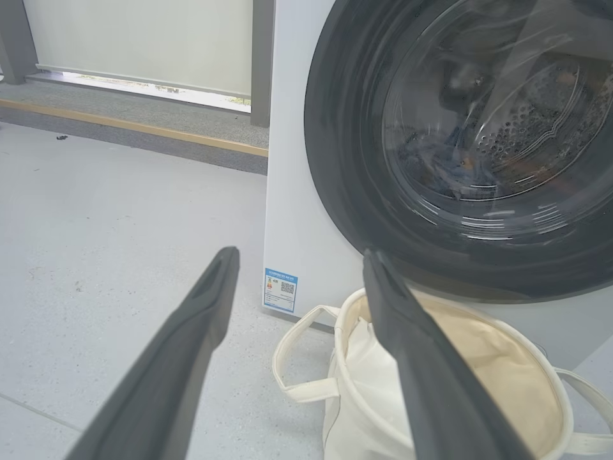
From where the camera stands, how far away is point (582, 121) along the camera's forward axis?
382 millimetres

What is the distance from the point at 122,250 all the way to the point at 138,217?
0.160 meters

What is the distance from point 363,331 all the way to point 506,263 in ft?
0.829

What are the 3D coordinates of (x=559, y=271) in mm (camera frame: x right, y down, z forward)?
(336, 56, 411)

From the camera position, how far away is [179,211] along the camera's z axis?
1.048 metres

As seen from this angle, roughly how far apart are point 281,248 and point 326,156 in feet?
0.742

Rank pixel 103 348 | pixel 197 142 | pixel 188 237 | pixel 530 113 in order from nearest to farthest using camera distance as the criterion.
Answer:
pixel 530 113 → pixel 103 348 → pixel 188 237 → pixel 197 142

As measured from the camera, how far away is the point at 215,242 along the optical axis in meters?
0.931

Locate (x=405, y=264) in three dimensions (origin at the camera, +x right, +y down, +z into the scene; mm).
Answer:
(146, 52, 475)

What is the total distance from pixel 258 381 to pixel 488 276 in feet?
1.428

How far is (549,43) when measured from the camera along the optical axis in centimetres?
33.8

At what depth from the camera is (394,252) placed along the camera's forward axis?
1.535 feet

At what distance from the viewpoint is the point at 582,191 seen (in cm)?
40.8

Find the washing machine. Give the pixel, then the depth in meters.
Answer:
[297, 211], 0.528 meters

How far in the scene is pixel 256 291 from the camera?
78.2 cm

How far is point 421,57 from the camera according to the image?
37.3 cm

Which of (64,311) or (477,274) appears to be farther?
(64,311)

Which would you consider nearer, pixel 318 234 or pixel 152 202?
pixel 318 234
